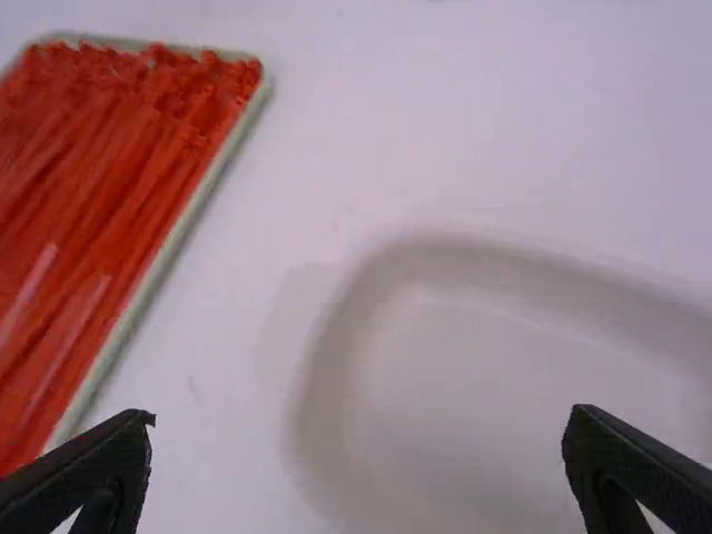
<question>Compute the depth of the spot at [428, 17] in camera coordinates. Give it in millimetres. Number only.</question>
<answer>344</answer>
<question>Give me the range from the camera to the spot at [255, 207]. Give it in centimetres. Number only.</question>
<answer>28.9</answer>
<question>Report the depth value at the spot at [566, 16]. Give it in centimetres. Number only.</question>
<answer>31.8</answer>
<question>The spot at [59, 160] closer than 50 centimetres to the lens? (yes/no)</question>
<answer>yes</answer>
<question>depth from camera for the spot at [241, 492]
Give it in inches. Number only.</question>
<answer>8.4</answer>
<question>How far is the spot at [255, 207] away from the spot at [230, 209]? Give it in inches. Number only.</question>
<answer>0.7</answer>
